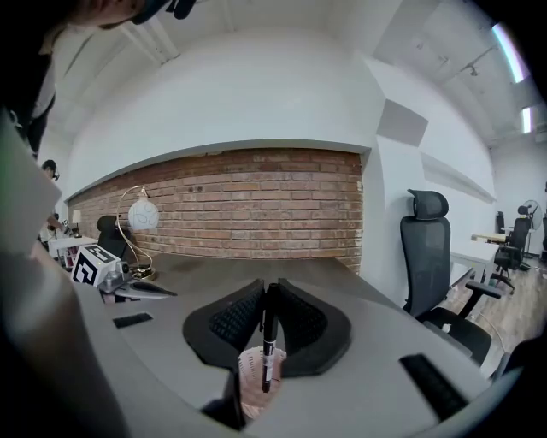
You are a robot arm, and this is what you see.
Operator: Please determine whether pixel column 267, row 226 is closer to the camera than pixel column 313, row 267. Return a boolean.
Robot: false
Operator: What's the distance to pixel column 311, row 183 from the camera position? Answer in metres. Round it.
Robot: 0.77 m
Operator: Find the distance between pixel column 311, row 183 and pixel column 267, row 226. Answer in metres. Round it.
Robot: 0.38 m
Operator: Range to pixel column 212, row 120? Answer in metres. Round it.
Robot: 0.64 m
